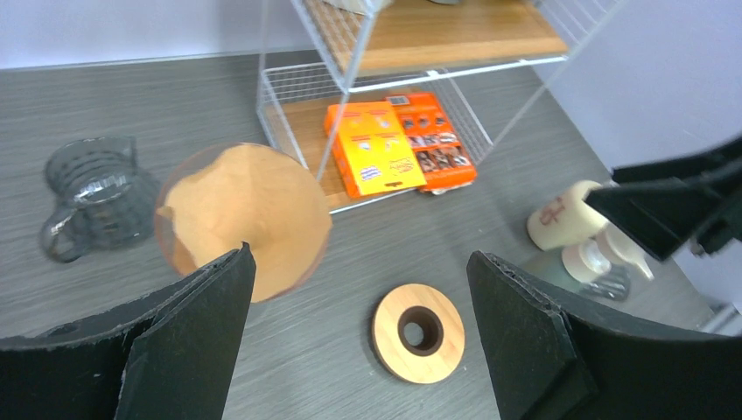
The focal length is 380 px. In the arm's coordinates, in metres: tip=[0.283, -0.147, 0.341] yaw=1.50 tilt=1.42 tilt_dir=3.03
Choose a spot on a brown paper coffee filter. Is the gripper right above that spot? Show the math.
Brown paper coffee filter: pixel (251, 200)
Going straight down, the gripper lands at: (283, 373)
Gap right in the picture ≈ -0.054 m
Gap up in the picture ≈ 0.102 m
Picture right, in the arm's axes = (cos(yaw), sin(yaw)) = (cos(1.50), sin(1.50)) = (0.071, 0.997)
Picture up, in the arm's axes = (-sin(yaw), cos(yaw)) = (-0.997, 0.071)
Move = gap right × picture right + gap up × picture up = -0.054 × (0.071, 0.997) + 0.102 × (-0.997, 0.071) = (-0.106, -0.047) m
Goal = tip + move = (0.283, -0.147) + (-0.106, -0.047) = (0.177, -0.194) m
Distance to move = √((-0.106)² + (-0.047)²) = 0.116 m
Lined up (within 0.02 m)? 0.116 ≥ 0.02, so no
